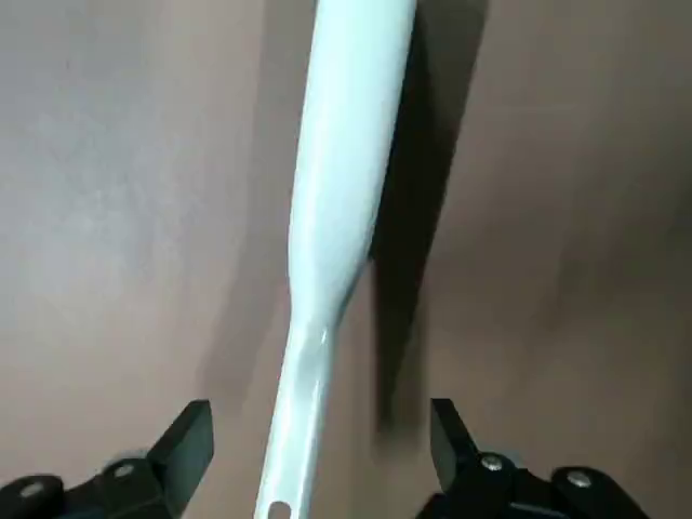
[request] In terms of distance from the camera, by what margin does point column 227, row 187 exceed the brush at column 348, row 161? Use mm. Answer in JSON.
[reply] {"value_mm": 66}
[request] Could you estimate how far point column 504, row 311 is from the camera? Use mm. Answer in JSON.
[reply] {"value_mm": 245}
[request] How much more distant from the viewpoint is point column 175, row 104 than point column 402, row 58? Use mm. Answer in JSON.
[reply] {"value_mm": 59}
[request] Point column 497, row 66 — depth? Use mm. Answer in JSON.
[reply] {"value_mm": 213}
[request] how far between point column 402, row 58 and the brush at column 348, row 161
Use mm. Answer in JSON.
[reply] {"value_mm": 46}
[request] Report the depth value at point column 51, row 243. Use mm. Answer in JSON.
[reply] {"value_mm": 250}
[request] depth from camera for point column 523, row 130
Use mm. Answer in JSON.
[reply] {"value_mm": 220}
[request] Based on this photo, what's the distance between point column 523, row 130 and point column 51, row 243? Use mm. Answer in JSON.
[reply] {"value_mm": 279}
